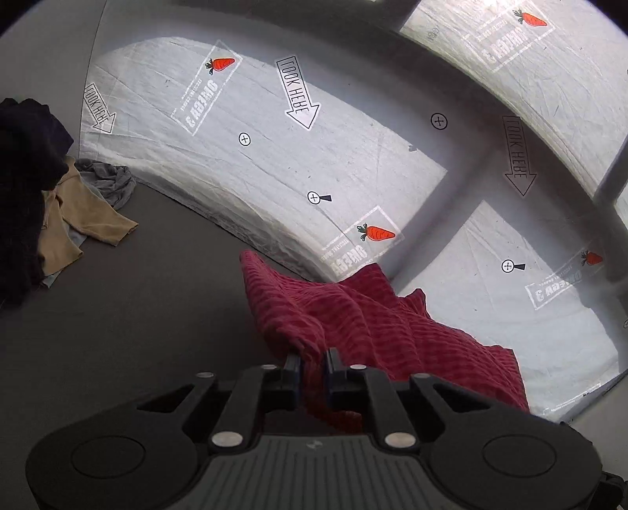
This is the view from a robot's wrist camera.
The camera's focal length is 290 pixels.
Seen from the camera, pixel (276, 66) lies at a depth of 418 millimeters.
From the viewpoint of this photo, pixel (398, 99) is 394 millimeters away.
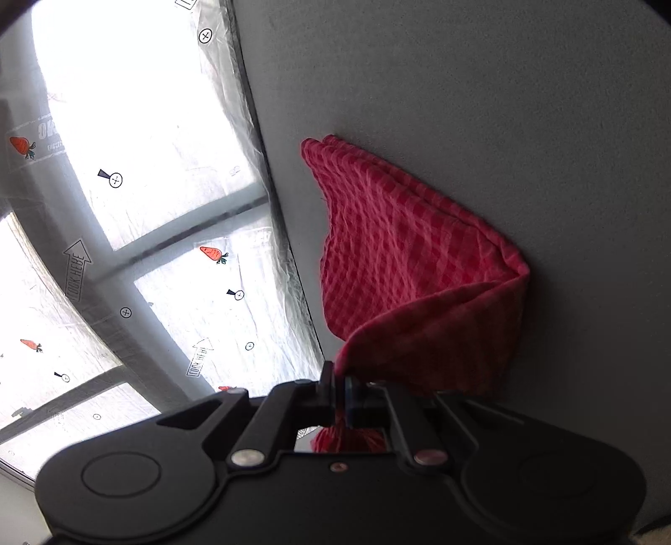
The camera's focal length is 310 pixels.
Seen from the camera, pixel (340, 259) lies at a depth of 325 millimeters.
From the viewpoint of this photo, pixel (237, 138) is 533 millimeters away.
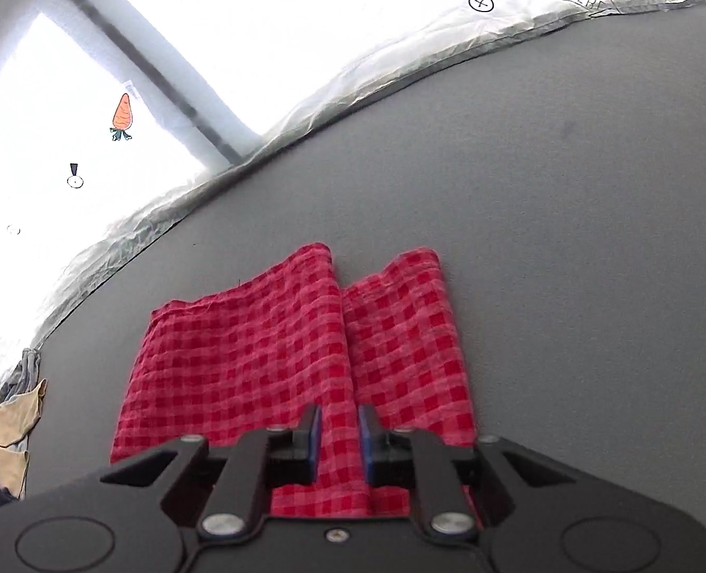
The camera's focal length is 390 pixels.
Seen from the camera, pixel (308, 43) lies at a depth of 380 millimeters.
From the viewpoint of this photo, pixel (213, 37) is 350 millimeters away.
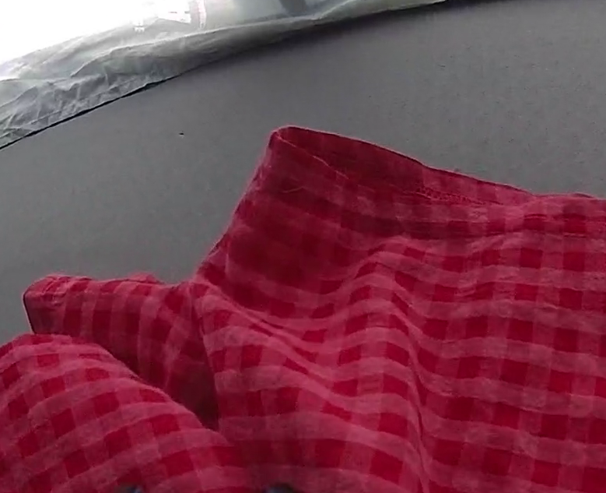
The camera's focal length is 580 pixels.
Seen from the camera, pixel (299, 285) lies at a depth of 228 millimeters.
From the viewpoint of this photo, pixel (369, 29) is 368 millimeters away.
